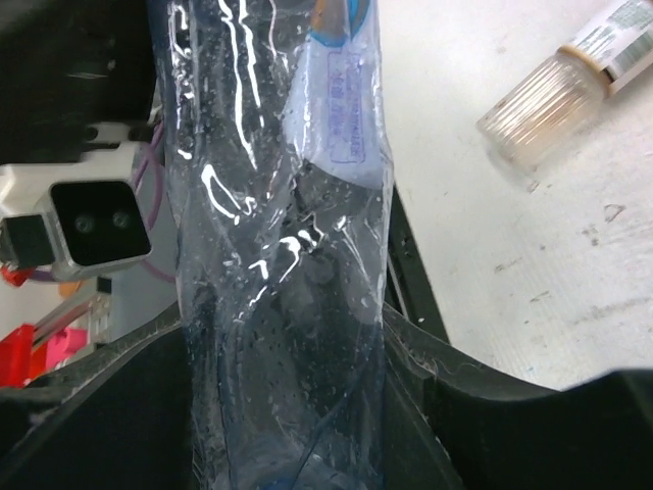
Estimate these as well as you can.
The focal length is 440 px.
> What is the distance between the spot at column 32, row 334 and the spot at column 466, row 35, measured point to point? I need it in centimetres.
99.0cm
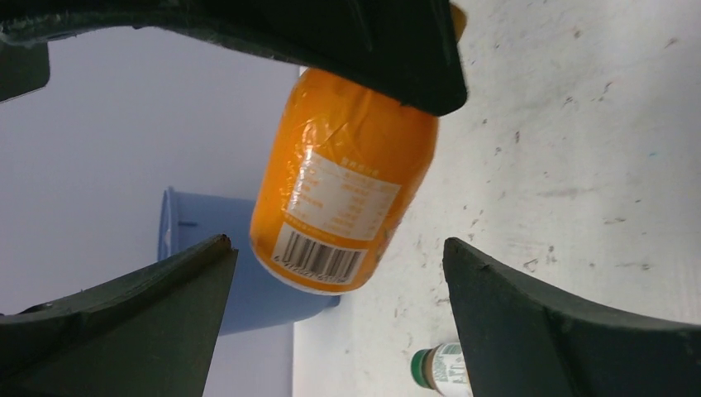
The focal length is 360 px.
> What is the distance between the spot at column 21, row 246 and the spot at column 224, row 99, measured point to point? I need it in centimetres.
42.4cm
